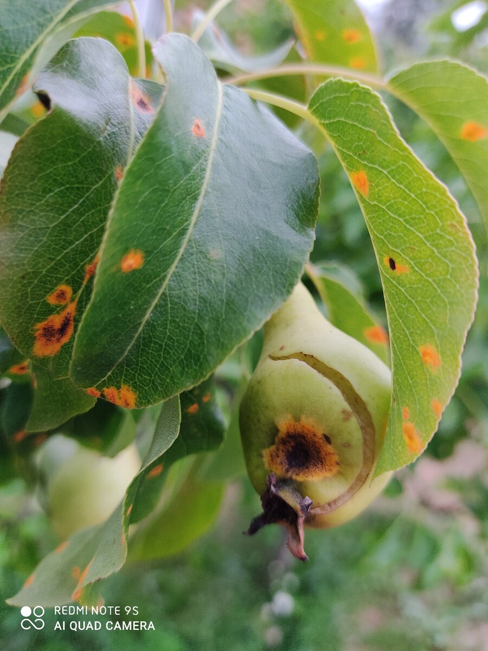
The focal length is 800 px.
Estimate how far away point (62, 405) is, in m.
0.192
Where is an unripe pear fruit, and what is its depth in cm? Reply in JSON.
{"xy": [313, 422], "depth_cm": 18.5}
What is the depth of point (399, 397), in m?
0.177
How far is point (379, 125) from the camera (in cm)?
17.3
